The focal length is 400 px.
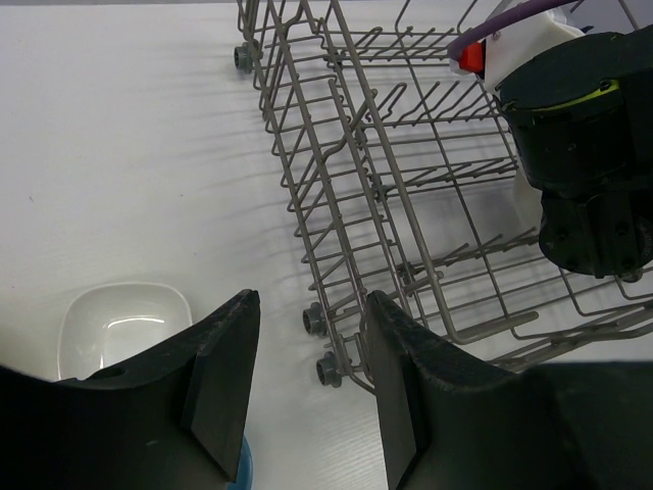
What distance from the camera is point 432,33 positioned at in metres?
0.58

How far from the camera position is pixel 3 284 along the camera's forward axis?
35.9 centimetres

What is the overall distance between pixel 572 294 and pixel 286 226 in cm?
37.8

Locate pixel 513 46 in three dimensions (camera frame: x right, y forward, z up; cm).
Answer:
(11.4, 24.4, 12.6)

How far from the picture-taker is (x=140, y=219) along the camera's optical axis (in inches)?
16.21

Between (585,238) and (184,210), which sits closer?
(585,238)

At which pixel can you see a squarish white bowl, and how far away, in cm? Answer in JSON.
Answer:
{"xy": [122, 327], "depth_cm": 36.9}

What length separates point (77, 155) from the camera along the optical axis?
16.29 inches

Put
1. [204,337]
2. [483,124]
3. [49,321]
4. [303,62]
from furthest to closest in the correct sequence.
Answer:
[483,124] > [303,62] > [49,321] > [204,337]

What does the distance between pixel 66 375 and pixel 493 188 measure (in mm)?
525

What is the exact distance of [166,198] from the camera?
42.7 centimetres

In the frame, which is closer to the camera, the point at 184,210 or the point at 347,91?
the point at 184,210

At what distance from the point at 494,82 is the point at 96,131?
398mm

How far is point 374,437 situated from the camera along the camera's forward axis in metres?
0.41

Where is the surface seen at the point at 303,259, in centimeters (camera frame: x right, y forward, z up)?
(-2.8, 43.8, -1.0)

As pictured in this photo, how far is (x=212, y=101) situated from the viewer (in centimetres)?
47.9

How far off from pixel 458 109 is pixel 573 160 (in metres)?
0.42

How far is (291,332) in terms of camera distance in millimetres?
420
